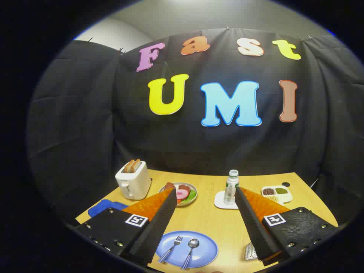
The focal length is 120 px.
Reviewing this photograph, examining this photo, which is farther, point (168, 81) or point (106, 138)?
point (106, 138)

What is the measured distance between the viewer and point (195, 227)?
0.346 meters

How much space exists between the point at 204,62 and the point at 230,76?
0.669 feet

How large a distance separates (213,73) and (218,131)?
407 millimetres

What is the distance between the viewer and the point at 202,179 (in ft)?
2.434

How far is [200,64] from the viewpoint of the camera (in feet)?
2.182

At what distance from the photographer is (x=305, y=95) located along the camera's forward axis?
1.470 feet

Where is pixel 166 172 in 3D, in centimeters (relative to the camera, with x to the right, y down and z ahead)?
(-12.4, 29.9, 88.1)

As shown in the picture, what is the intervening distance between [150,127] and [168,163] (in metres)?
0.318

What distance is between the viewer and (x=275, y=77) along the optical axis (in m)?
0.511

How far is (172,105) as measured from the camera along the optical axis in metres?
0.771

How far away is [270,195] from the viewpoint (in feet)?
1.384

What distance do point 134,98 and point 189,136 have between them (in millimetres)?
539

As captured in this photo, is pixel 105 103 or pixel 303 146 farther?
pixel 105 103

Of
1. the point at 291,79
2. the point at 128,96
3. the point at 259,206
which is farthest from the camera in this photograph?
the point at 128,96

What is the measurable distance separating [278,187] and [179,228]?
0.558 meters

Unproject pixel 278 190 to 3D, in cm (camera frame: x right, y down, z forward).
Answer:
(48.3, 32.4, 44.2)

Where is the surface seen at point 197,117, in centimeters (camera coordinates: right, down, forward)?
(9.3, -12.9, 73.0)

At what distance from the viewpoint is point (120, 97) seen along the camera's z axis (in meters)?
0.922

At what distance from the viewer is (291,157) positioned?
55.7cm

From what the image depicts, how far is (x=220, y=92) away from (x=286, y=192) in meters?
0.745

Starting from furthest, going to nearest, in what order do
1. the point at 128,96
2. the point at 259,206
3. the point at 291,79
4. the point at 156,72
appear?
the point at 128,96 > the point at 156,72 > the point at 291,79 > the point at 259,206

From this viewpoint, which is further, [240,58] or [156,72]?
[156,72]
